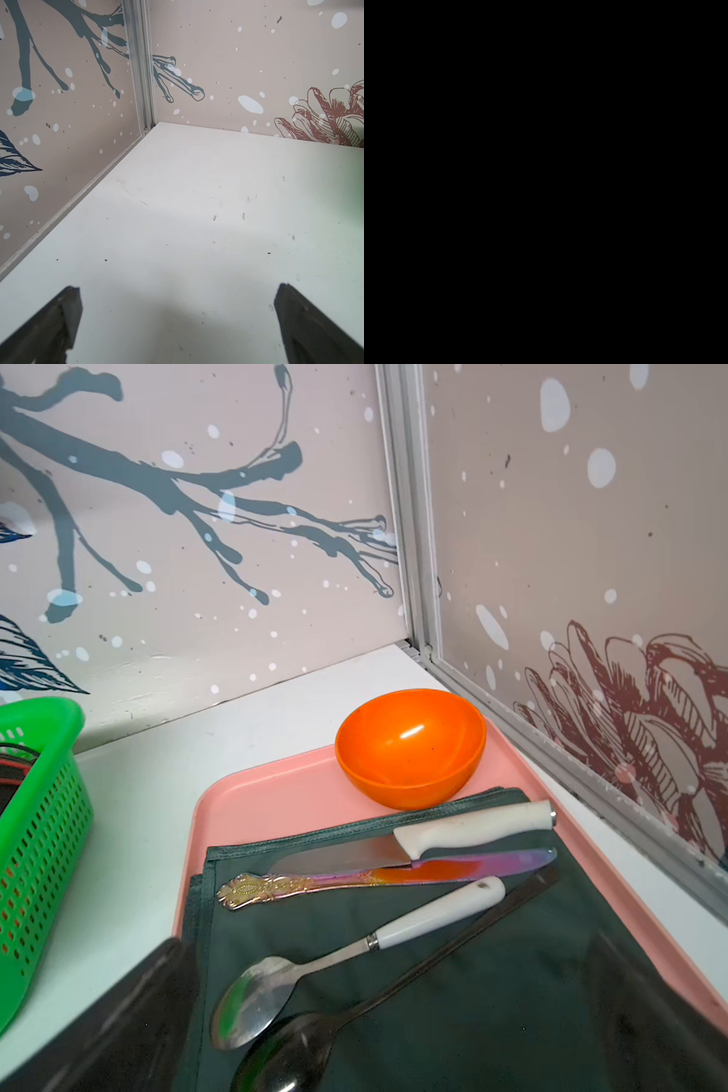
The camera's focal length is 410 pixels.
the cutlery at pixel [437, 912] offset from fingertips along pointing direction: 10.6 centimeters
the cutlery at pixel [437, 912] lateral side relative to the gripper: right
